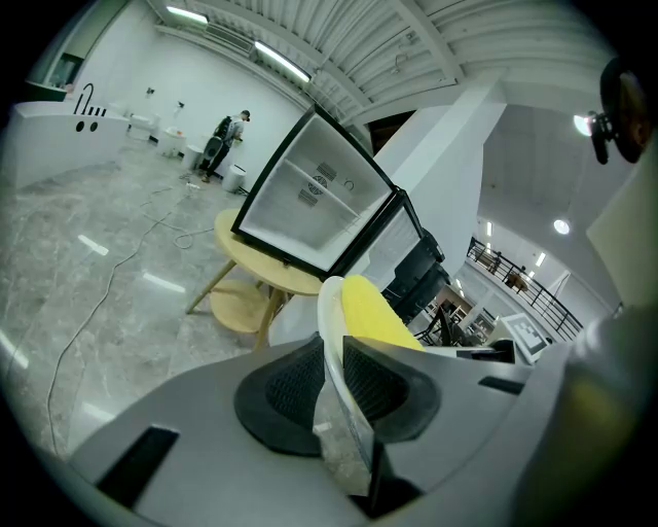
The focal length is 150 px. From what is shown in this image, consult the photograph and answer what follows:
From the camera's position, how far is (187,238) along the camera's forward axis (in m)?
1.165

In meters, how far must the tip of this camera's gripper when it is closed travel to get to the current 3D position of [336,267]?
0.539

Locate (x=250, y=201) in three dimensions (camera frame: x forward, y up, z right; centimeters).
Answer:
(42.3, 18.8, -24.3)

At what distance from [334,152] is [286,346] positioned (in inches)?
26.07

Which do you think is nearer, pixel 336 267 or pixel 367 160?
pixel 367 160

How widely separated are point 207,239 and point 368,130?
324.5 cm

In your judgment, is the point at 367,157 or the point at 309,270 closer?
the point at 367,157

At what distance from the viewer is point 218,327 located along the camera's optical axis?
840 mm

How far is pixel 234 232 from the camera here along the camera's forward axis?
455mm

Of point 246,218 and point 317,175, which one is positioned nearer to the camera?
point 246,218

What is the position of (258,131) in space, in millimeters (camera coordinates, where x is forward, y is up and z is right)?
(2687, 2971, -1611)

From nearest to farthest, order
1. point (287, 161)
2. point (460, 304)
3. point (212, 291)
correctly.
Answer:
point (287, 161)
point (212, 291)
point (460, 304)

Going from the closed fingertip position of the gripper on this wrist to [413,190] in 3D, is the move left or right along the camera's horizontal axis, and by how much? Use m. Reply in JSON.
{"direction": "right", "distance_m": 0.394}

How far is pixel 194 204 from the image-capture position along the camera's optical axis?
1622mm

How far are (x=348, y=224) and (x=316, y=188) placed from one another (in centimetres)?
21.7

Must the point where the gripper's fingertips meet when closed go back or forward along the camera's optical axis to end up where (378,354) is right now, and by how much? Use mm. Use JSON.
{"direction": "back", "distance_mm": 33}

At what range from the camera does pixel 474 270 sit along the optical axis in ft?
14.161

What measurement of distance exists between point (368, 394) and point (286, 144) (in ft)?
1.744

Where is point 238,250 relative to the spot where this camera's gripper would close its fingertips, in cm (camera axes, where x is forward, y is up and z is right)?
(33.8, 9.3, -29.9)

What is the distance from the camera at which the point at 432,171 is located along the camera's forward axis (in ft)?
2.065

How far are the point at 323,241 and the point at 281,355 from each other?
705mm

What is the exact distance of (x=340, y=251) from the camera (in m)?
0.634

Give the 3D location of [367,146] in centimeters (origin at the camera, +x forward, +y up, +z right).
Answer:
(293.3, 259.2, 82.7)

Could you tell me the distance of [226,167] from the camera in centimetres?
283.9

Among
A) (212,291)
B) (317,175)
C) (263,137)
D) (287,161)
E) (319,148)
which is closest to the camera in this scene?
(287,161)

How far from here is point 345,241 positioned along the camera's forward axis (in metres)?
0.637

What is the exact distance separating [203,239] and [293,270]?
1384 mm
